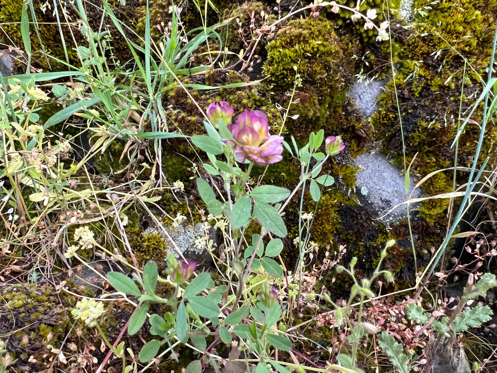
A grasp on the green grass blade at (45, 76) requires a jaw opening of about 0.4 cm.
The distance from the camera to the green grass blade at (45, 76) is 15.7 cm.
The straight-line distance between the green grass blade at (45, 76) and the gray rock at (189, 241) is 10.4 cm.
The depth of the gray rock at (189, 241) is 17.1 cm.
